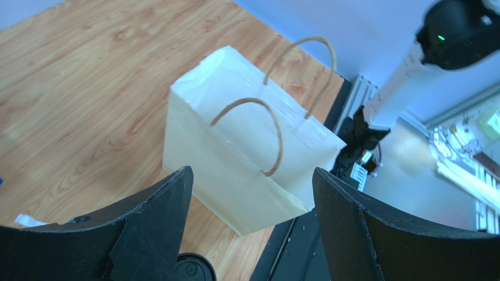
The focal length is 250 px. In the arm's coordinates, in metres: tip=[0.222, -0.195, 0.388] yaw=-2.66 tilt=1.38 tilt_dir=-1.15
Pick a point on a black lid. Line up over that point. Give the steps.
Black lid: at (193, 266)
Going straight down, the gripper lands at: (192, 246)
Offset right in the picture ≈ -0.002 m
Offset up in the picture ≈ -0.039 m
Picture right, in the arm's axes = (cos(yaw), sin(yaw)) = (cos(-2.66), sin(-2.66)) = (-0.886, -0.463)
Picture up, in the arm's axes = (-sin(yaw), cos(yaw)) = (0.463, -0.886)
Move = offset right × picture right + offset up × picture up = -0.002 × (-0.886, -0.463) + (-0.039) × (0.463, -0.886) = (-0.016, 0.035) m
Target = tip + move = (0.222, -0.195) + (-0.016, 0.035) = (0.206, -0.160) m
Distance to move = √((-0.016)² + 0.035²) = 0.038 m
Lined up already (within 0.02 m)? 0.038 ≥ 0.02, so no
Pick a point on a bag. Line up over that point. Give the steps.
Bag: at (242, 130)
Going straight down, the gripper lands at: (192, 246)
Offset right in the picture ≈ 0.053 m
Offset up in the picture ≈ 0.182 m
Picture right, in the arm's axes = (cos(yaw), sin(yaw)) = (cos(-2.66), sin(-2.66)) = (-0.886, -0.463)
Picture up, in the arm's axes = (-sin(yaw), cos(yaw)) = (0.463, -0.886)
Move = offset right × picture right + offset up × picture up = 0.053 × (-0.886, -0.463) + 0.182 × (0.463, -0.886) = (0.037, -0.186) m
Target = tip + move = (0.222, -0.195) + (0.037, -0.186) = (0.259, -0.381) m
Distance to move = √(0.037² + (-0.186)²) = 0.190 m
Lined up already (within 0.02 m)? 0.190 ≥ 0.02, so no
